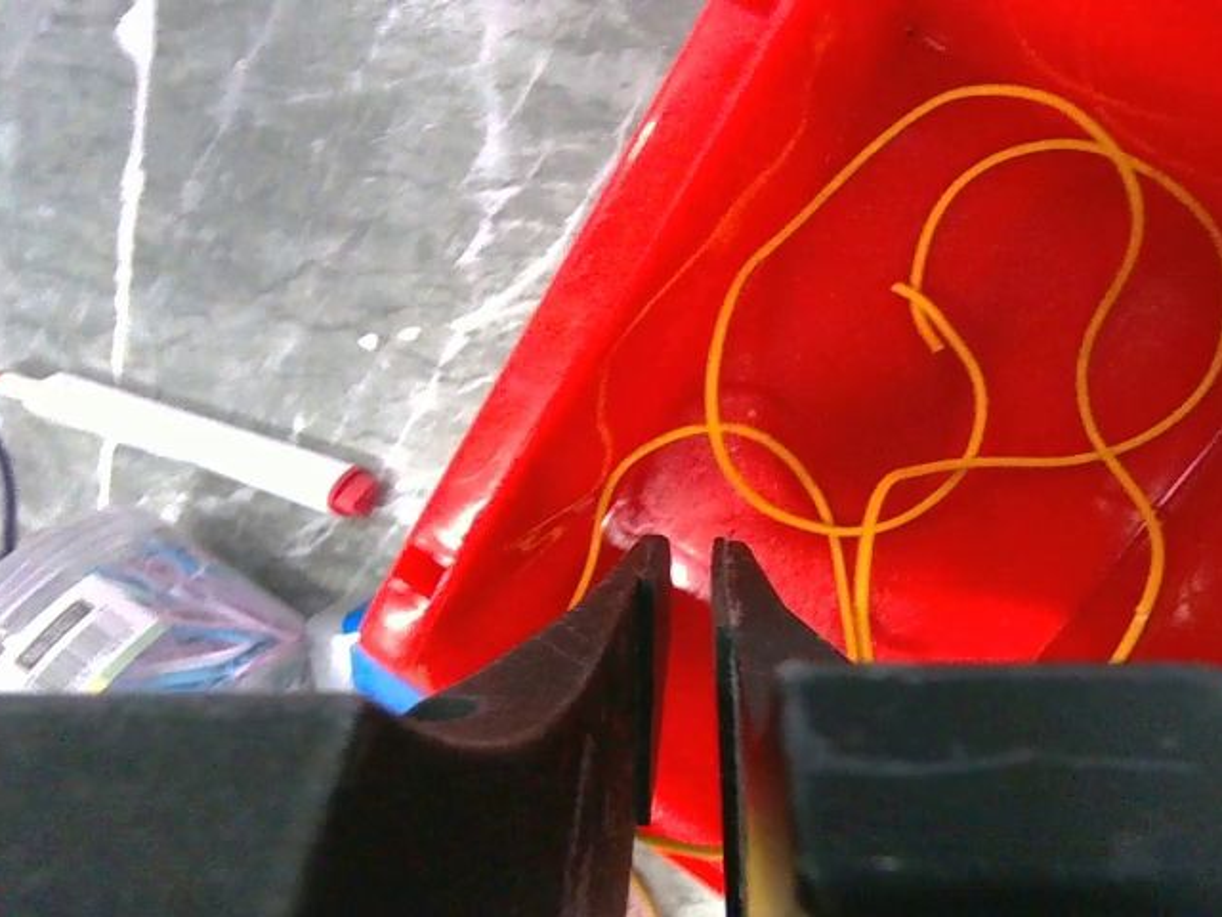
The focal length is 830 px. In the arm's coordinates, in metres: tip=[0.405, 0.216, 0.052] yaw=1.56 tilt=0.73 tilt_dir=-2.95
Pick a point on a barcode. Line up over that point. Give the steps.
Barcode: pixel (98, 640)
Going straight down, the gripper lands at: (731, 510)
Error right in the picture ≈ -0.125 m
Error up in the picture ≈ -0.022 m
Picture right, in the arm's axes = (cos(yaw), sin(yaw)) = (cos(1.56), sin(1.56)) = (0.011, 1.000)
Picture up, in the arm's axes = (-sin(yaw), cos(yaw)) = (-1.000, 0.011)
Move = error right · picture right + error up · picture up = -0.125 · (0.011, 1.000) + (-0.022) · (-1.000, 0.011) = (0.021, -0.125) m
New position = tip + move = (0.405, 0.216) + (0.021, -0.125) = (0.426, 0.091) m
Length of the move = √(0.021² + (-0.125)²) = 0.127 m
Lined up to begin with (within 0.02 m)? 0.127 ≥ 0.02, so no
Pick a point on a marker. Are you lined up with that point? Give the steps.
Marker: pixel (312, 478)
Going straight down, the gripper lands at: (731, 510)
Error right in the picture ≈ -0.101 m
Error up in the picture ≈ 0.006 m
Picture right, in the arm's axes = (cos(yaw), sin(yaw)) = (cos(1.56), sin(1.56)) = (0.011, 1.000)
Picture up, in the arm's axes = (-sin(yaw), cos(yaw)) = (-1.000, 0.011)
Move = error right · picture right + error up · picture up = -0.101 · (0.011, 1.000) + 0.006 · (-1.000, 0.011) = (-0.007, -0.101) m
New position = tip + move = (0.405, 0.216) + (-0.007, -0.101) = (0.398, 0.115) m
Length of the move = √((-0.007)² + (-0.101)²) = 0.101 m
Lined up (within 0.02 m)? 0.101 ≥ 0.02, so no
